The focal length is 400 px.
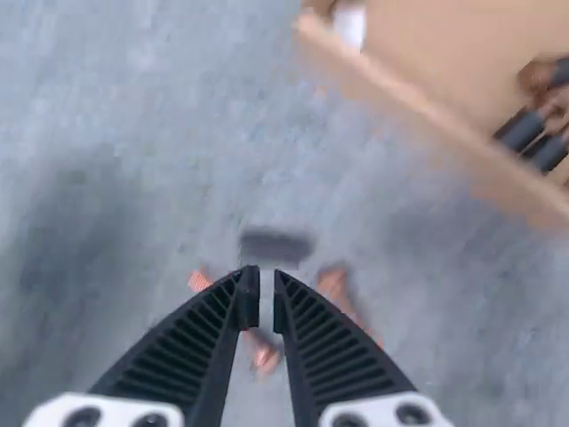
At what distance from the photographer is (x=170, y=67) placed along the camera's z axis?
0.236m

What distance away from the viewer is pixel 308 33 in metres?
0.177

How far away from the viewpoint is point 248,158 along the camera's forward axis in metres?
0.240

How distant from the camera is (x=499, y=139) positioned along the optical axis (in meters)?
0.241

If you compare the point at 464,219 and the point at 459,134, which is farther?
the point at 464,219

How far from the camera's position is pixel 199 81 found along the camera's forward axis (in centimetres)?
23.7

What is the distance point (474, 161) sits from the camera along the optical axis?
0.637 feet

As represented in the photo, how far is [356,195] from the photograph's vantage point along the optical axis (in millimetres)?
246

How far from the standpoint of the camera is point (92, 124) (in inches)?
9.15

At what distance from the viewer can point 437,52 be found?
0.816 ft

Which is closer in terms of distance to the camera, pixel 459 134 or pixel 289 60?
pixel 459 134

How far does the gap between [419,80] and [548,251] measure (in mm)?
136

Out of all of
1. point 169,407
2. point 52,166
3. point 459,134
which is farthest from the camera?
point 52,166

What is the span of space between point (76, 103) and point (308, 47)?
0.138 m

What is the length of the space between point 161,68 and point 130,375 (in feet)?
0.647

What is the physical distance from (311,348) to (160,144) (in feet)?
0.582

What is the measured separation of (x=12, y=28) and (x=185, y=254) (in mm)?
163

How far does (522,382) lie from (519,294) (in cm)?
5.7

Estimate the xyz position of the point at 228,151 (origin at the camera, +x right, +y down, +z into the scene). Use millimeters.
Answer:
(-39, -37, 239)

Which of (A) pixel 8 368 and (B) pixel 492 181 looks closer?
(B) pixel 492 181

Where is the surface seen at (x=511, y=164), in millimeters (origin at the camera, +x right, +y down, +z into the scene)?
(98, -22, 182)

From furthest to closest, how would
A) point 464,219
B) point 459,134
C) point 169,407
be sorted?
1. point 464,219
2. point 459,134
3. point 169,407

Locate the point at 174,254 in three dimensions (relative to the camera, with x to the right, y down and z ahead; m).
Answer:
(-0.070, 0.024, 0.238)
